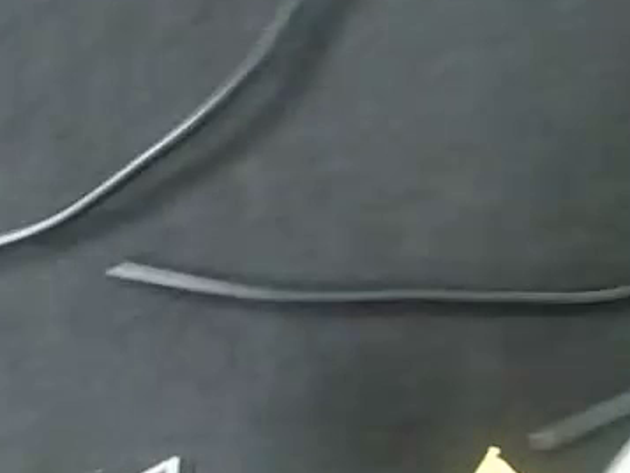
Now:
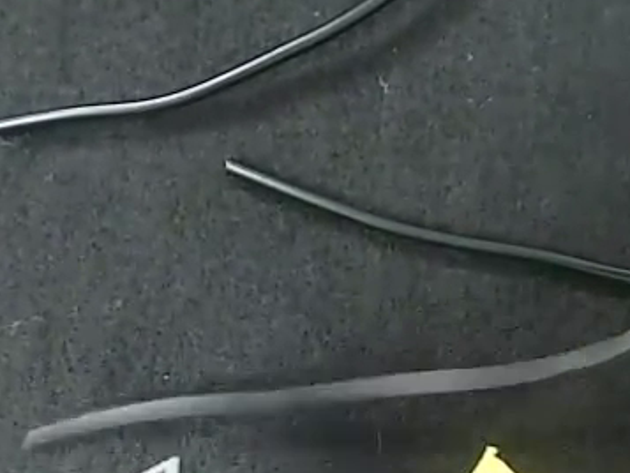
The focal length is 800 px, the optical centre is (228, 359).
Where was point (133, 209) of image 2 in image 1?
[39, 324]
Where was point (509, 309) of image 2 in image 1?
[403, 350]
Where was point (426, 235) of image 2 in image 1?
[310, 296]
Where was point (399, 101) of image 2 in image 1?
[262, 181]
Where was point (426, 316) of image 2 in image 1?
[326, 371]
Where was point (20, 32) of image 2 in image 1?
out of view
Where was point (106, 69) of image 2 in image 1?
out of view
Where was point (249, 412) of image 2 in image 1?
out of view
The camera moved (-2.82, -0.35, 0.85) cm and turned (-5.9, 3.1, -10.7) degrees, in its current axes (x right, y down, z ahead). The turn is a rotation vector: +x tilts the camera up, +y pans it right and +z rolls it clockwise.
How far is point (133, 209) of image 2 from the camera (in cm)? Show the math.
In image 1: (39, 324)
Lens distortion: small
Corrected for the turn = (39, 324) rotated by (5.9, -3.1, 10.7) degrees = (8, 200)
Parallax in x = 8 - 133 = -125 px
Pixels from centre = 8 - 228 = -220 px
Depth = (focal length × move right - pixels from centre × move ahead) / parallax = (800 × (-2.82) - (-220) × 0.85) / (-125) = (-2256 - (-187)) / (-125) = -2069 / (-125) = 16.6 cm
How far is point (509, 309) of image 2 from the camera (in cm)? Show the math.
In image 1: (403, 350)
Lens distortion: small
Corrected for the turn = (403, 350) rotated by (5.9, -3.1, 10.7) degrees = (365, 297)
Parallax in x = 365 - 509 = -144 px
Pixels from centre = 365 - 228 = 137 px
Depth = (focal length × move right - pixels from centre × move ahead) / parallax = (800 × (-2.82) - 137 × 0.85) / (-144) = (-2256 - 116.45) / (-144) = -2372.45 / (-144) = 16.5 cm
